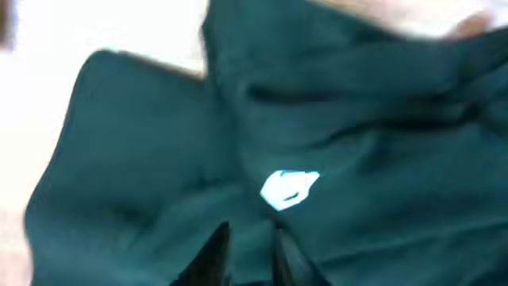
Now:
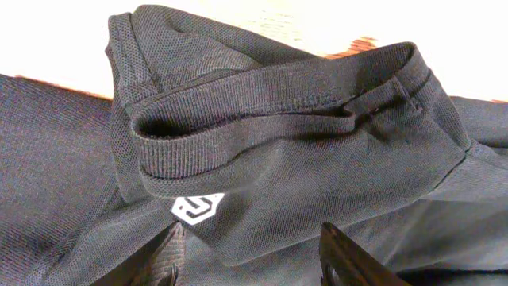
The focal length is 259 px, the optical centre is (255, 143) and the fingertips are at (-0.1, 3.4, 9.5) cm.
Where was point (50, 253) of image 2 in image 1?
[138, 219]
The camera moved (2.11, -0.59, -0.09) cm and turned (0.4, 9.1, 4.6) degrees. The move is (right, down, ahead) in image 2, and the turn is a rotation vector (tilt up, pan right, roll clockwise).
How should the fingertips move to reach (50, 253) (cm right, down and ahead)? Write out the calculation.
Same point in image 1: (138, 219)
Lens distortion: small
Without the rotation = (138, 219) rotated by (-0.4, -9.1, -4.6) degrees = (91, 240)
Disparity in x = 91 - 50 = 41 px
Pixels from centre = 91 - 255 = -164 px
Depth = (focal length * move right - pixels from centre * move ahead) / disparity = (259 * 2.11 - (-164) * (-0.09)) / 41 = (546.49 - 14.76) / 41 = 531.73 / 41 = 13.0 cm
Right of the camera = (x - centre x) * depth / focal length = (50 - 255) * 13.0 / 259 = -10.3 cm
Down from the camera = (y - centre y) * depth / focal length = (253 - 143) * 13.0 / 259 = 5.5 cm
Offset = (right, down, depth) - fingertips = (-10.3, 5.5, 13.0) - (-0.1, 3.4, 9.5) = (-10.2, 2.1, 3.5) cm
Between the fingers? no
